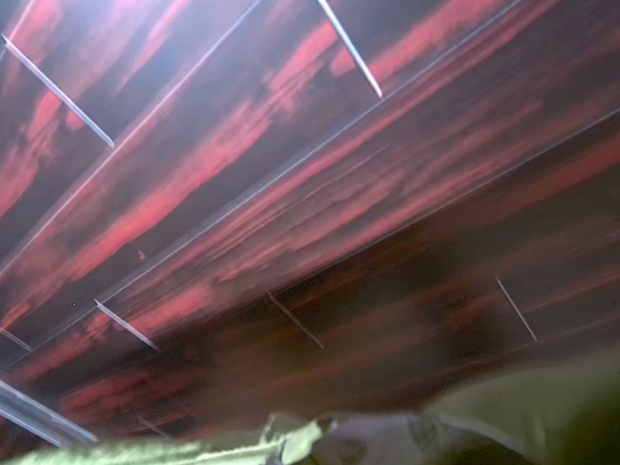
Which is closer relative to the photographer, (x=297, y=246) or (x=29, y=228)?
(x=297, y=246)

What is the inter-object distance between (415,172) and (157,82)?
24.3 centimetres

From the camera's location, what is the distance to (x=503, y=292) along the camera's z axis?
481mm

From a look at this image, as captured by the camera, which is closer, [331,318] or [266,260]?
[266,260]

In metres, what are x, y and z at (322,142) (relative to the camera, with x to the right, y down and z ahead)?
(0.010, -0.074, 0.400)

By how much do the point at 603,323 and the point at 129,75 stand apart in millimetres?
547

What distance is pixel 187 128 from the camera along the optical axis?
1.331 ft

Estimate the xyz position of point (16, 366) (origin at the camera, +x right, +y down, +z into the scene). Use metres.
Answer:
(-0.544, 0.235, 0.748)

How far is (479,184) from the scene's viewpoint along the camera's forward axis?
1.339ft

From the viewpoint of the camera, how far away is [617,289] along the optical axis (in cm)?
46.0

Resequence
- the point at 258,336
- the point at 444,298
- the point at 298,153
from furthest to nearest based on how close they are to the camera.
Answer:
1. the point at 258,336
2. the point at 444,298
3. the point at 298,153

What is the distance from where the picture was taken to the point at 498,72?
351mm

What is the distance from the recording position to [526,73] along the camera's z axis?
35.0 cm

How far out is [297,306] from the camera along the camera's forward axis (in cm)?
53.6

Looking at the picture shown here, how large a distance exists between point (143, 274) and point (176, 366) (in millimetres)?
192

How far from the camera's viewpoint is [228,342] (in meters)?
0.601

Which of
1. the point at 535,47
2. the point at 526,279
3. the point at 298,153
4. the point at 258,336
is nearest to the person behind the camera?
the point at 535,47

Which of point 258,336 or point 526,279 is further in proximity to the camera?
point 258,336

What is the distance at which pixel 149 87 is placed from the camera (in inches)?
15.21

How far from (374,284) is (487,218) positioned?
0.453ft

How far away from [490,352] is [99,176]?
0.502 metres

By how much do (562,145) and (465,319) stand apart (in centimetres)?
21.5

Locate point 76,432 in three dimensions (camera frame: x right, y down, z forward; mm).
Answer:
(-513, 414, 882)
